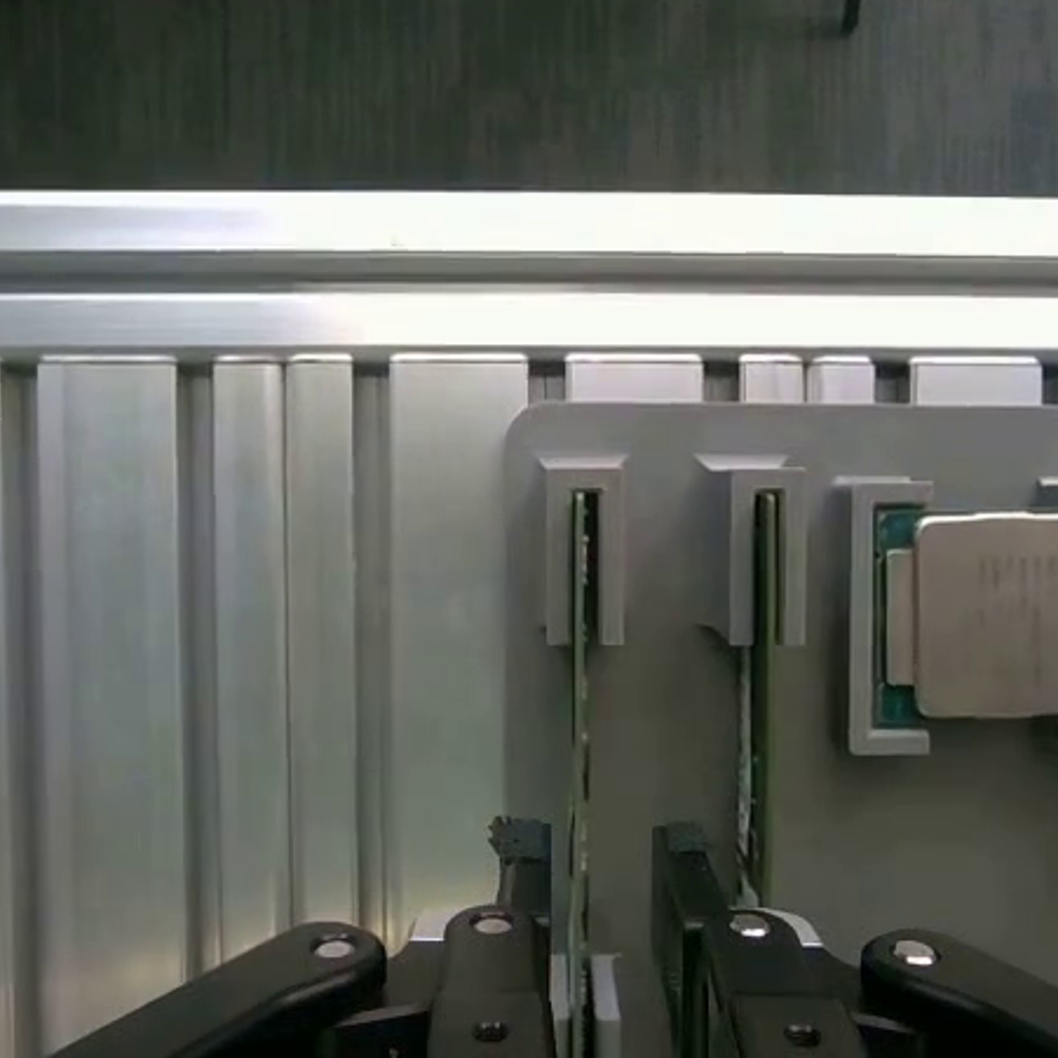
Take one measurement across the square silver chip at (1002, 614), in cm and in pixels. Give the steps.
Physical span ≈ 4.3 cm
Opposite edges: (1001, 512), (1004, 716)
Span in the image = √((1004 − 1001)² + (716 − 512)²) = 204 px
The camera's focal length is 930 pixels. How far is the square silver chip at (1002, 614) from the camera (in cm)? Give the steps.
Depth = focal length × physical span / span in the image = 930 × 4.3 / 204 = 19.6 cm
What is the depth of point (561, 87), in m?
1.036
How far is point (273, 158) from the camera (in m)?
1.019
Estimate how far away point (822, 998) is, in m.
0.090
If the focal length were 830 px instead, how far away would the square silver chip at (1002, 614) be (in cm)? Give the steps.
Depth = focal length × physical span / span in the image = 830 × 4.3 / 204 = 17.5 cm
